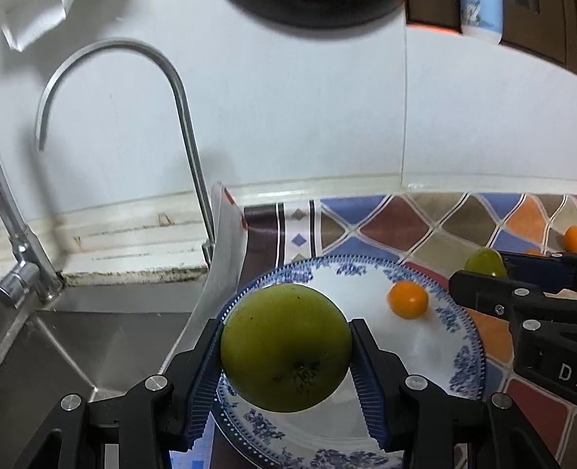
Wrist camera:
* **greater camera distance (the sink @ (43,357), the large green fruit @ (287,347)):** The sink.
* **the point at (289,43) depth (from camera):** 27.5 centimeters.
* **nearer the camera, the point at (226,301) or the point at (530,367):** The point at (530,367).
